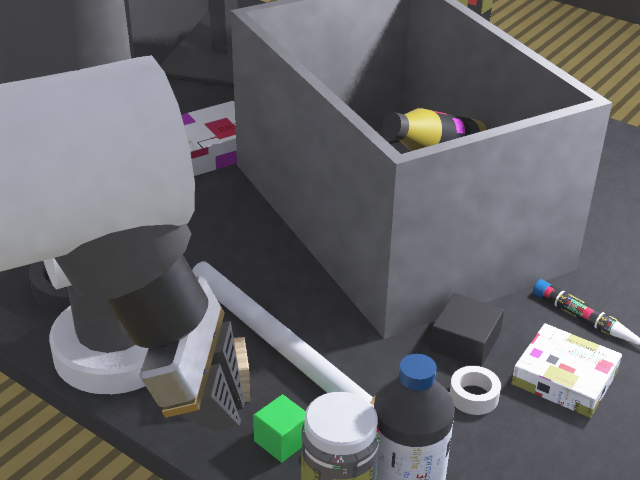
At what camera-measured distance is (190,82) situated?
1525 millimetres

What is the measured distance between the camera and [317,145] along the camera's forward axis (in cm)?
109.3

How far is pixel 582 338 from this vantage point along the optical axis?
1042 mm

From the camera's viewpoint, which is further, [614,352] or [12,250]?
[614,352]

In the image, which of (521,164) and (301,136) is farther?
(301,136)

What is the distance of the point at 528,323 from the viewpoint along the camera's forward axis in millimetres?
1100

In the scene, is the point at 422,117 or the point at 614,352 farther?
the point at 422,117

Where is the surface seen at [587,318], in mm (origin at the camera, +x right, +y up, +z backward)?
(288, -84, -1090)

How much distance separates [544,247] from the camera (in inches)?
44.23

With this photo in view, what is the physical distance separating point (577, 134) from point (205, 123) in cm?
52.1

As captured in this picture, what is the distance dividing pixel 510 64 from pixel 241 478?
560mm

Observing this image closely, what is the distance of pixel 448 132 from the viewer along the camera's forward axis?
116.9 centimetres

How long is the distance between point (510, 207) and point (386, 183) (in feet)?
0.527

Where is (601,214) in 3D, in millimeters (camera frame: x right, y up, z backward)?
(351, 32, -1265)

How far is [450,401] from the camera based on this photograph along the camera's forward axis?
0.856 metres

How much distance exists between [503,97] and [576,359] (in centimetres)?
33.7

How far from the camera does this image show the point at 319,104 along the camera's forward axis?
41.72 inches

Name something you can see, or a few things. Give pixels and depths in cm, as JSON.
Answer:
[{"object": "bottle", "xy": [428, 128], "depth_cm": 115.2}, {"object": "monitor", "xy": [172, 25], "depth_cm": 141.3}]
